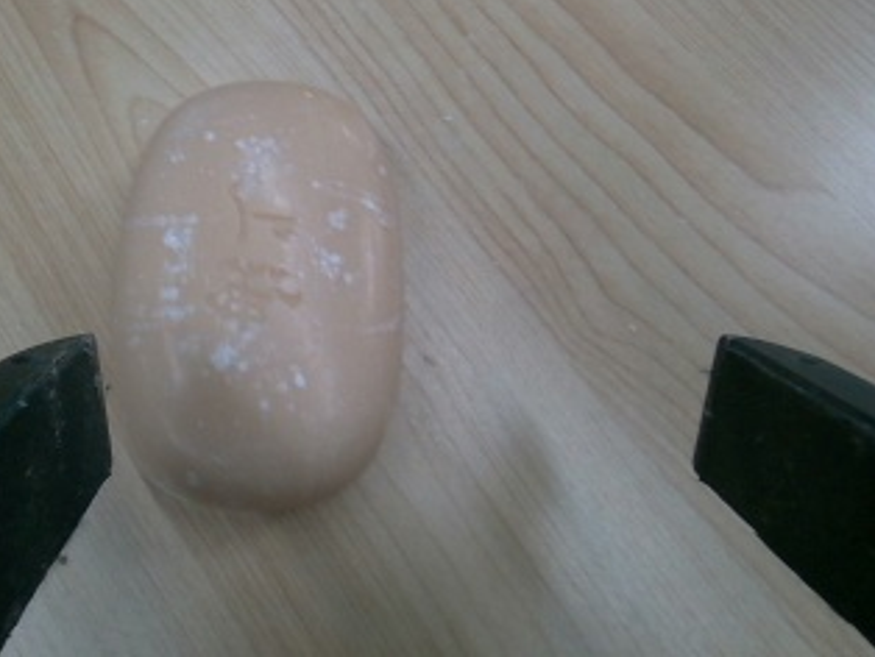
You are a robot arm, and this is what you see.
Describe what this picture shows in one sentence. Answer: A pinkish-beige, rounded bar that looks like soap, with whitish flecks on it, lies on a light wood-grain surface between two dark gripper jaws.
Need to know how long the soap at <257, 285> is before moving on. Give it in mm. Return JSON. Answer: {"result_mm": 87}
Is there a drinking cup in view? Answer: No, there is no drinking cup in view.
Do you know how wide the soap at <257, 285> is, in mm? Return JSON. Answer: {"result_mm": 54}
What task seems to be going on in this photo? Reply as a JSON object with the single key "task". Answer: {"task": "picking up the bar of soap with the gripper"}
